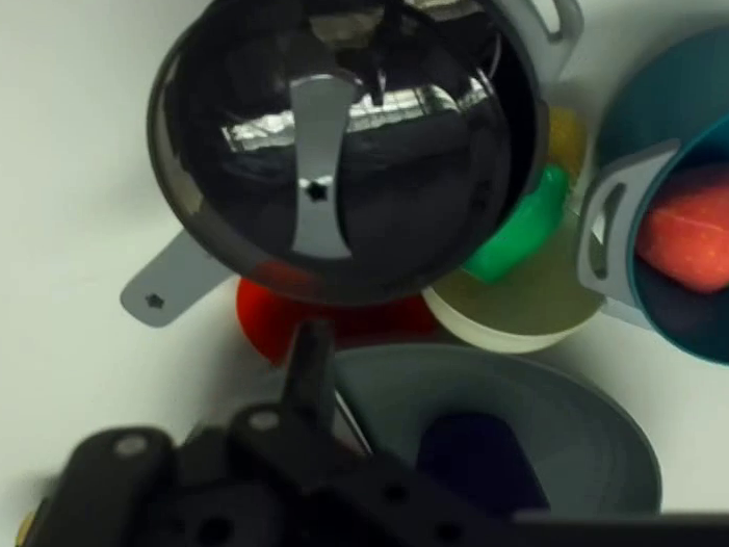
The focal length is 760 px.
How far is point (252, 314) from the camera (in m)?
0.368
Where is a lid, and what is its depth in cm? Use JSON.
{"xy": [331, 132], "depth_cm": 21.8}
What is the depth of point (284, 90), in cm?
21.5
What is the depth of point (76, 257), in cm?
36.2
